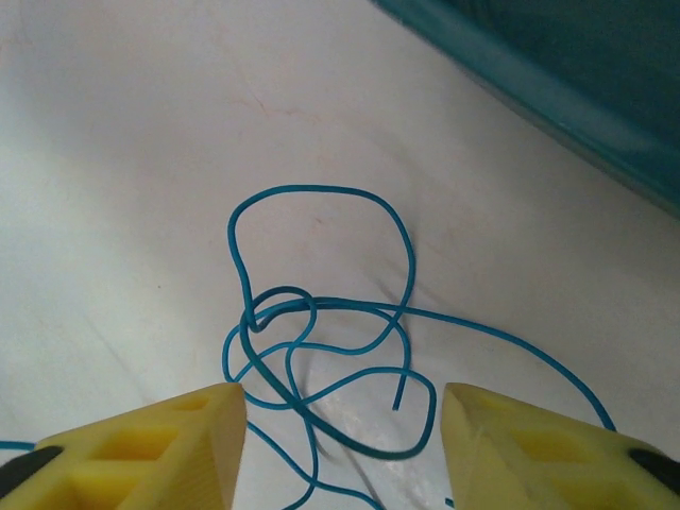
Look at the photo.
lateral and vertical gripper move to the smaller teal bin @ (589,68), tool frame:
right: 6.5 cm, then up: 6.7 cm
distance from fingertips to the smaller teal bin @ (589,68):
10.7 cm
